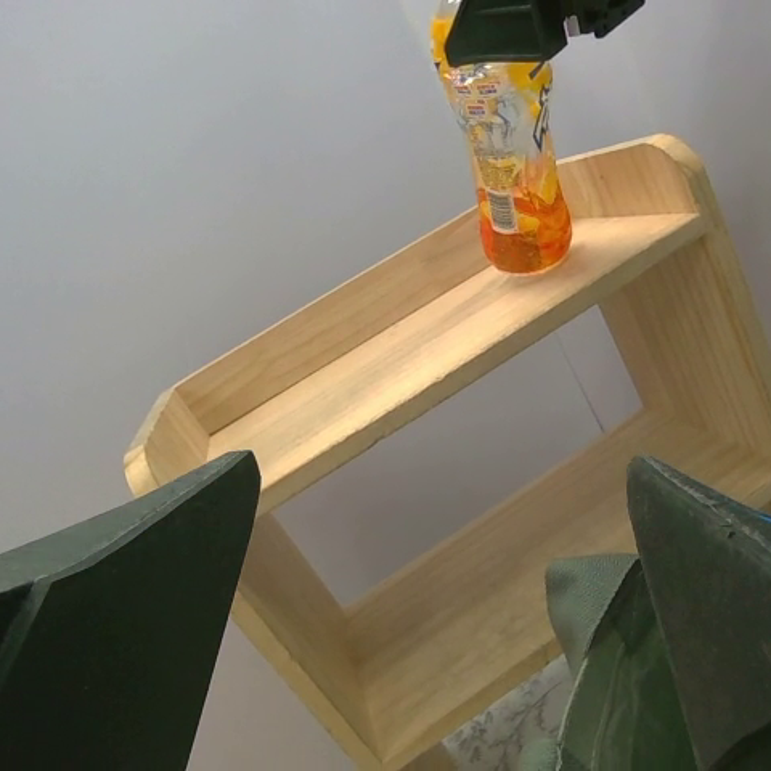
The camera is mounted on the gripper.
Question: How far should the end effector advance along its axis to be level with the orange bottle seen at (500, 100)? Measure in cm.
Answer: Around 28.1 cm.

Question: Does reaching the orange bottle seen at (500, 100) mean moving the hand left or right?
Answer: Right.

